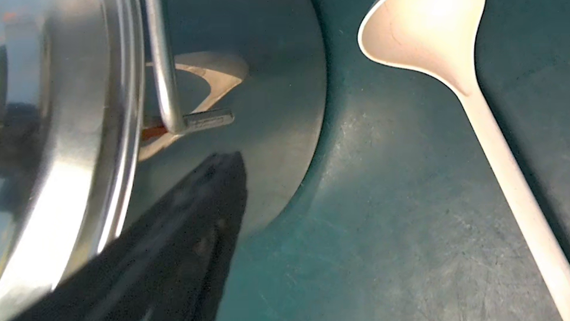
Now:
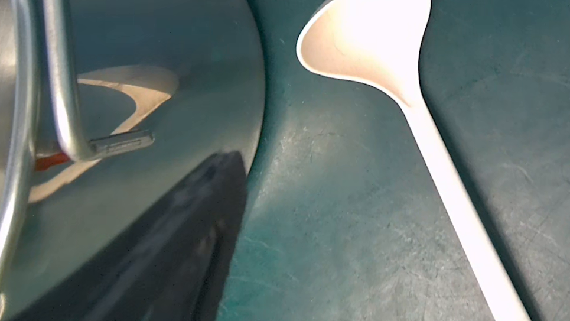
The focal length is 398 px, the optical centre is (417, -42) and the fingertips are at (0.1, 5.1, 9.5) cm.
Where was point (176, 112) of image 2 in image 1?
[247, 95]
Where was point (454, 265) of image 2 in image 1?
[514, 253]
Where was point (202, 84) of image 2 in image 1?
[270, 71]
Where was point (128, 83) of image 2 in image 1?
[206, 67]
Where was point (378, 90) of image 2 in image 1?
[435, 79]
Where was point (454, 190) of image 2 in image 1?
[513, 179]
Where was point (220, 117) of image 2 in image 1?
[286, 102]
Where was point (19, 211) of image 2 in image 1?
[132, 169]
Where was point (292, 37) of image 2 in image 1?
[351, 28]
